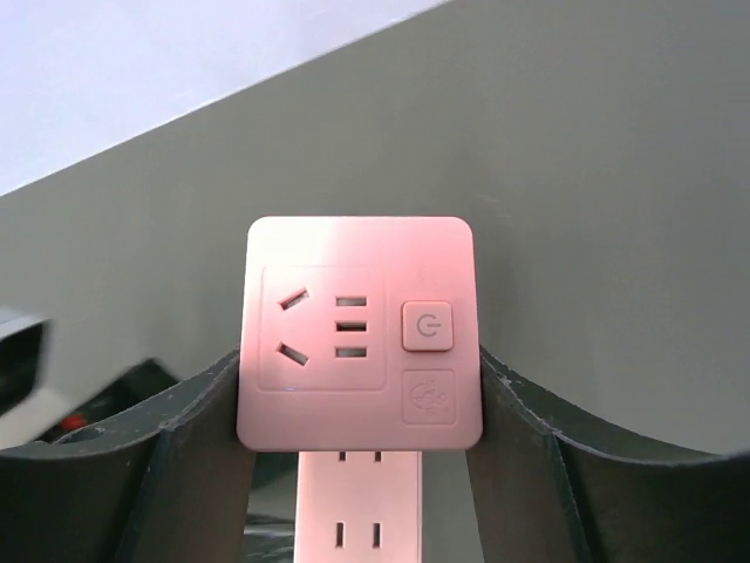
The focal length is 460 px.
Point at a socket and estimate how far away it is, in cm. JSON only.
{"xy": [358, 497], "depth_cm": 14.7}
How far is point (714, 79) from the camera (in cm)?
24.1
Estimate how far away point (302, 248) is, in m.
0.118
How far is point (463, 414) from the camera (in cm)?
11.0
